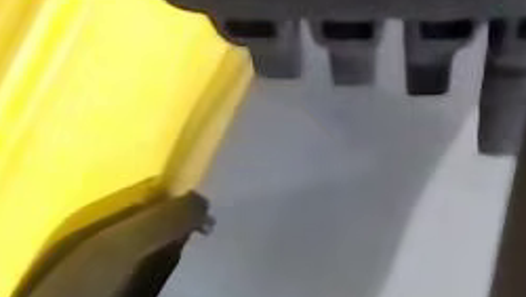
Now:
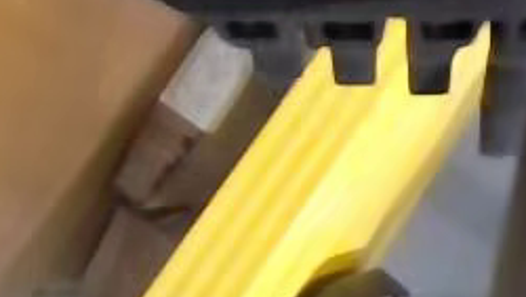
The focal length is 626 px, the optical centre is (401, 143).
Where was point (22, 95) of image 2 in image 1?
out of view
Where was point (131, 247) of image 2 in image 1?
out of view
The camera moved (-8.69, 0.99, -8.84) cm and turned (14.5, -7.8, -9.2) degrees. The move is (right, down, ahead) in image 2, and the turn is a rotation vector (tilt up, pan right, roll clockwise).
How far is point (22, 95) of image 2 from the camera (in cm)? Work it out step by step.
Match in image 1: out of view, so can't triangulate
Estimated depth ≈ 55.6 cm
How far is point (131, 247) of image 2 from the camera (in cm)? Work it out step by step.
Match in image 1: out of view, so can't triangulate
Estimated depth ≈ 59.9 cm
